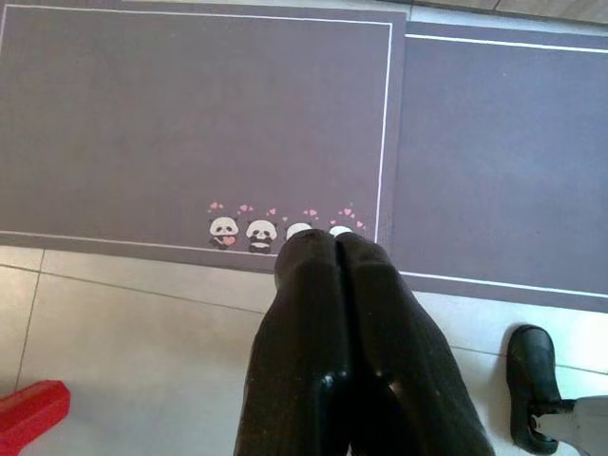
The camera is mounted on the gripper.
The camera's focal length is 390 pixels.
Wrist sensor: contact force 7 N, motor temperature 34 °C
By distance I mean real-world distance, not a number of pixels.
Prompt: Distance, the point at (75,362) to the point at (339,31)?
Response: 72.7 centimeters

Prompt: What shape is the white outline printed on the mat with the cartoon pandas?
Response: The white outline is rectangular.

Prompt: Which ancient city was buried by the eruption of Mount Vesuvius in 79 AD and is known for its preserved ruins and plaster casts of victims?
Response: Pompeii

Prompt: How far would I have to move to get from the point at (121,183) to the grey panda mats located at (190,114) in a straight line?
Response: 16.9 centimeters

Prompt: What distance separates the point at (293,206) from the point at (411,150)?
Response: 21.8 centimeters

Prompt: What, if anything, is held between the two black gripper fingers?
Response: Nothing is visibly held between the gripper fingers.

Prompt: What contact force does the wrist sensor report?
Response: 7 N

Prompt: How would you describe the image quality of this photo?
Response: Slightly soft and hazy, with bright lighting

